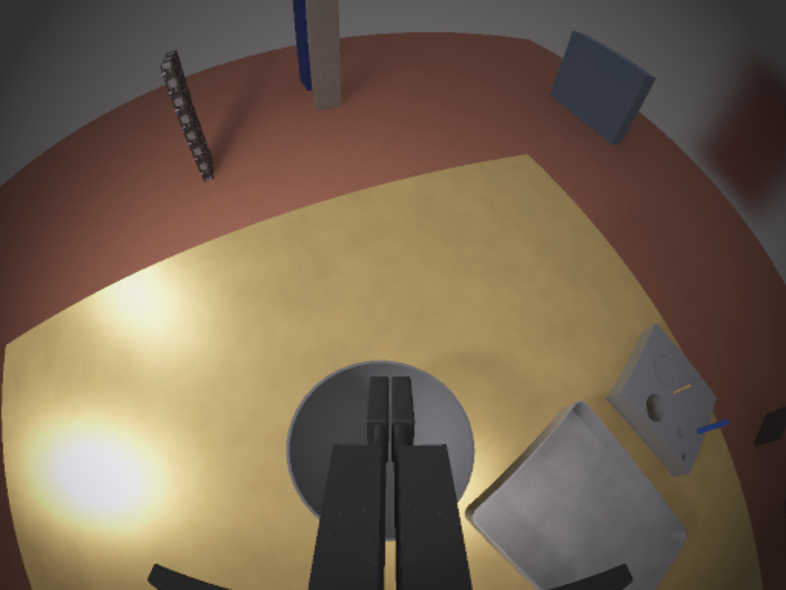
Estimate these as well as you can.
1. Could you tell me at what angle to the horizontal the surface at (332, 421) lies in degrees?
45°
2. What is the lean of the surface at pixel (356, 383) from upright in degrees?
28°
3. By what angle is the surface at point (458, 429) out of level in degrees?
68°
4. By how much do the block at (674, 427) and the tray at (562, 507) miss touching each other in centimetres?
5.0 cm
